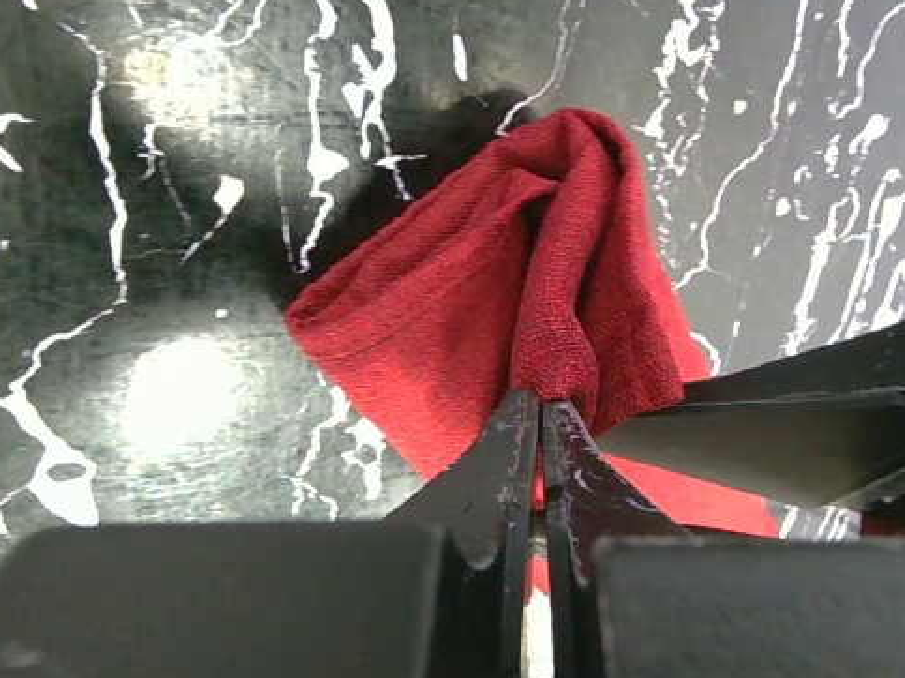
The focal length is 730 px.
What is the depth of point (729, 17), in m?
0.214
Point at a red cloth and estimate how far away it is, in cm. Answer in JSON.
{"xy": [519, 278], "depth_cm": 15.9}
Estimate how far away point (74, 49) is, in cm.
12.4
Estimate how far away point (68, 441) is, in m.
0.146
